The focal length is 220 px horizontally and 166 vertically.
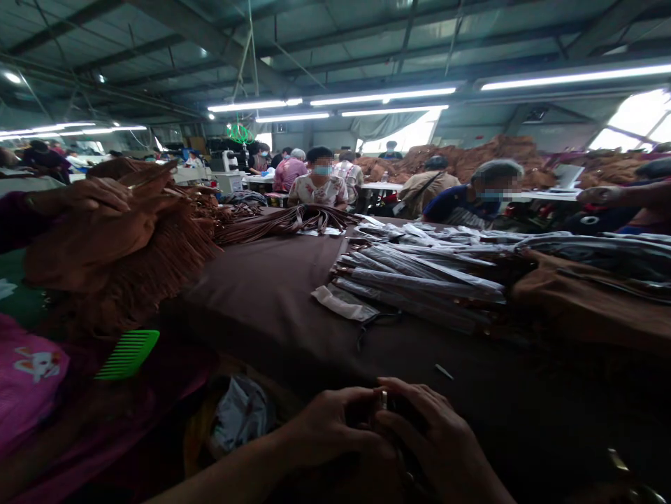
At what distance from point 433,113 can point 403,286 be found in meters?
10.042

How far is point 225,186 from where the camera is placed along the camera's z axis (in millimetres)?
2795

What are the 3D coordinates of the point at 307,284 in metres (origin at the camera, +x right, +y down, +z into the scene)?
(-0.079, 0.117, 0.587)

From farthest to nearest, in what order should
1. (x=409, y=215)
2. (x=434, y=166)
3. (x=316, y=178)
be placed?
(x=409, y=215), (x=434, y=166), (x=316, y=178)

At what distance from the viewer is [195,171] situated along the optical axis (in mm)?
5073

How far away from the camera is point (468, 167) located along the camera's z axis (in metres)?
3.083

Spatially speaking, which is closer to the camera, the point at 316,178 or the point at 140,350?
the point at 140,350

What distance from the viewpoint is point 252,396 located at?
0.607 meters

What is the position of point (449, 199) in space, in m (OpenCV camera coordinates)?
(0.685, -0.428, 1.498)

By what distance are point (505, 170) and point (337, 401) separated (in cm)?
159.2

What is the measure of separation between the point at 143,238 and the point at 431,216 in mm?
1549

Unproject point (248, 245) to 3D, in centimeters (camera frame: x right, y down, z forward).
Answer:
(-33.9, -3.2, 79.7)

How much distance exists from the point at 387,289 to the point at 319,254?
0.296m

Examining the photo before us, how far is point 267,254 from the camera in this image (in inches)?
28.78

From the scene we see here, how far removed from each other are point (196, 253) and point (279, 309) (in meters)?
0.244

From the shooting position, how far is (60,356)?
0.345m

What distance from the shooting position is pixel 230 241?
809 millimetres

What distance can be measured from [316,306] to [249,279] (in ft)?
0.697

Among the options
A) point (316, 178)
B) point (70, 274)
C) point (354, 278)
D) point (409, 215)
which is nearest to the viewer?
point (70, 274)

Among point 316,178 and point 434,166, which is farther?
point 434,166

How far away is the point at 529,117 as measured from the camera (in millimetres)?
7146

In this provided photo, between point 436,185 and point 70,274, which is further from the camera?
point 436,185

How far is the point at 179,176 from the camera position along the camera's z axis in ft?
16.306
